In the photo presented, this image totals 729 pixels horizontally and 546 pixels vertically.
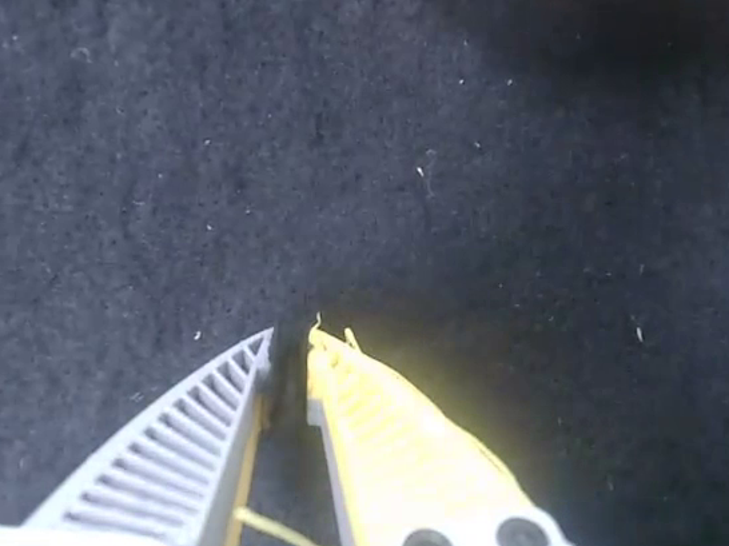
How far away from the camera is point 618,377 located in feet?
0.457

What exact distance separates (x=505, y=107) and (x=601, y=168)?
26 mm

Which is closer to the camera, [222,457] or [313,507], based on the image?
[222,457]

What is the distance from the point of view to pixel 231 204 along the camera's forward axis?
140mm

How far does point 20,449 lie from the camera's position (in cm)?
13.6

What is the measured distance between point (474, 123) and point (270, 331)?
67 millimetres

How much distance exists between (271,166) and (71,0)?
0.062 metres

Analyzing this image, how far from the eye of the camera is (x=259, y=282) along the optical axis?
0.457 feet

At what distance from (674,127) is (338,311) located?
0.088m

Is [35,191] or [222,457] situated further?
[35,191]

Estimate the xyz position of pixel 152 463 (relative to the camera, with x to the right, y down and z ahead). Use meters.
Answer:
(-0.031, 0.028, 0.090)

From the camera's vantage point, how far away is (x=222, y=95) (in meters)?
0.141

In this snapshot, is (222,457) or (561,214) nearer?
(222,457)

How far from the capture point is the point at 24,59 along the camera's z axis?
14.0cm

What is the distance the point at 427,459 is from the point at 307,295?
5.8 centimetres

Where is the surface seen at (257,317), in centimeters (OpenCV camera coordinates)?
(-2.5, 1.0, 13.8)

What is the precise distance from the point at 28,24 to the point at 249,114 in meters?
0.057

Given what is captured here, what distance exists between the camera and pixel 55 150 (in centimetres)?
14.0

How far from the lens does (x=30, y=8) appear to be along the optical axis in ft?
0.462

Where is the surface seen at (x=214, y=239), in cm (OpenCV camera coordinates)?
(-3.5, -0.8, 14.0)

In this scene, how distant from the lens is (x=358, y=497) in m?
0.084
